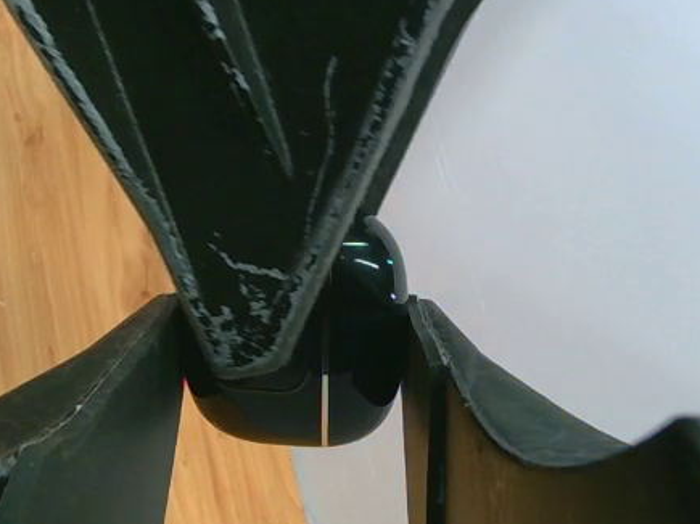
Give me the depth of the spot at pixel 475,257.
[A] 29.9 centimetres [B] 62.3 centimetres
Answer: [B] 62.3 centimetres
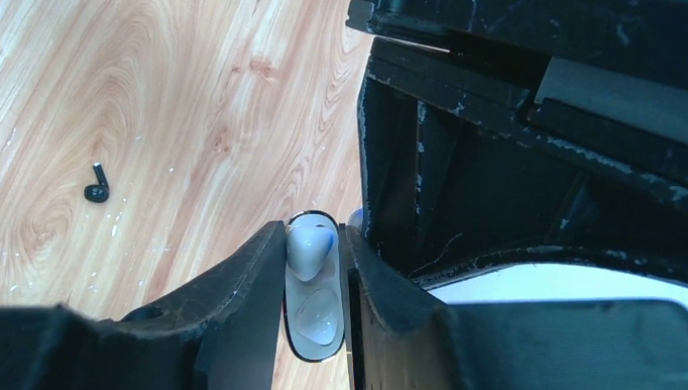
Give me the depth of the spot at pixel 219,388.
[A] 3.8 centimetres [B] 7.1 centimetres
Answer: [B] 7.1 centimetres
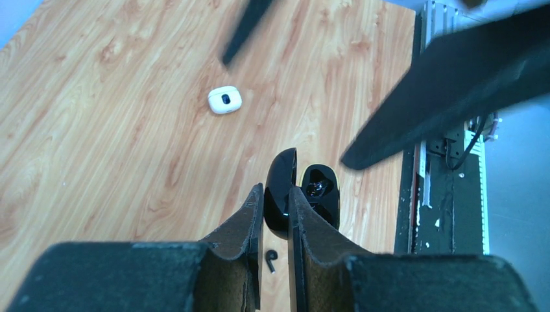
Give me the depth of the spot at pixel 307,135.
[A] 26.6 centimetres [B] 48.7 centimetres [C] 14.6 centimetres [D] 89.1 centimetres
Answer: [B] 48.7 centimetres
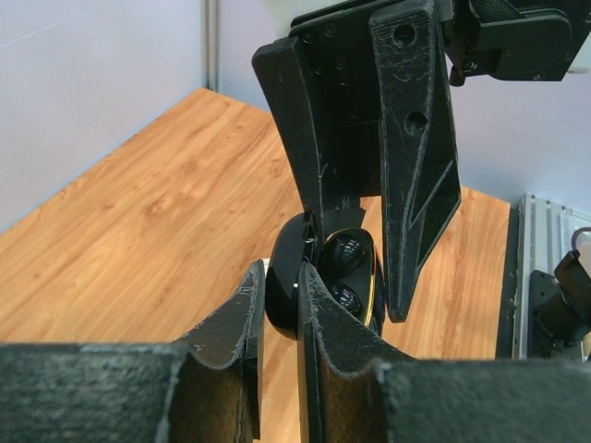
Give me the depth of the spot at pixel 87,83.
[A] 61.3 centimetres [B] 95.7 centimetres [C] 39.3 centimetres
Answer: [A] 61.3 centimetres
